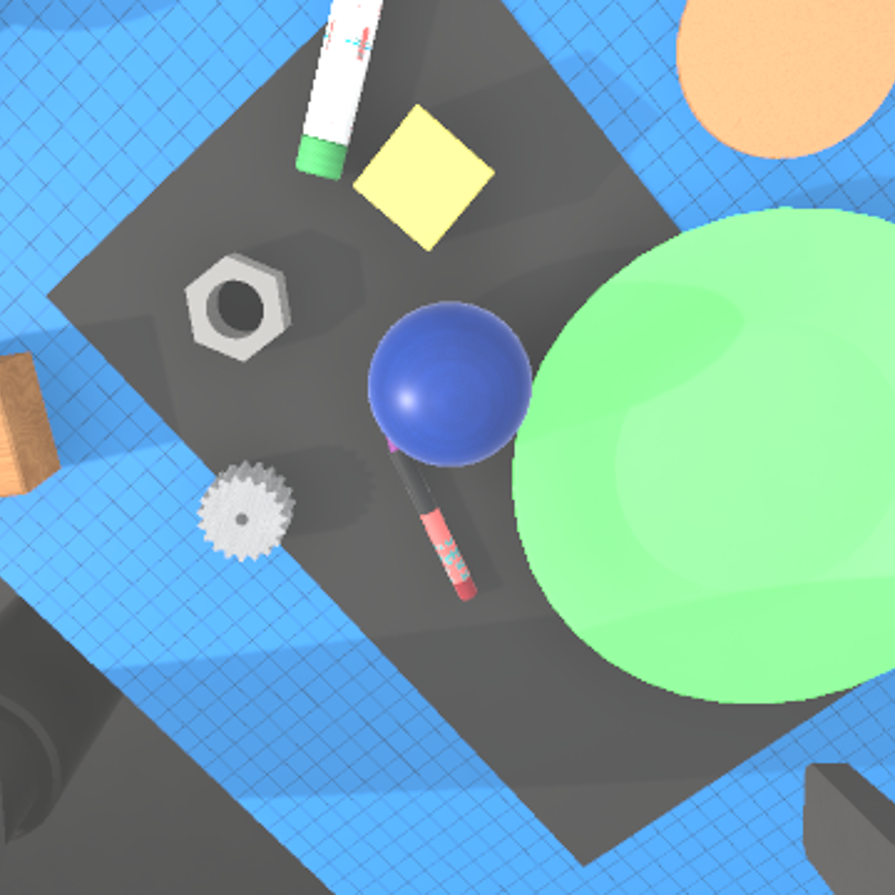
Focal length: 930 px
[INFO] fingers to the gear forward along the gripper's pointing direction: 0.283m
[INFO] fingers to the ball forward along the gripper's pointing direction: 0.227m
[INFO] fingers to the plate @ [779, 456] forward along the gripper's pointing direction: 0.288m
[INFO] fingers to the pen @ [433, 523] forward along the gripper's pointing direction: 0.295m
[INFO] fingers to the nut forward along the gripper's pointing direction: 0.282m
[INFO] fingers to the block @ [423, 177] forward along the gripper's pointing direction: 0.244m
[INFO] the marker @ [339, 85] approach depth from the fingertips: 0.260m
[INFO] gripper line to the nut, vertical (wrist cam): up by 0.069m
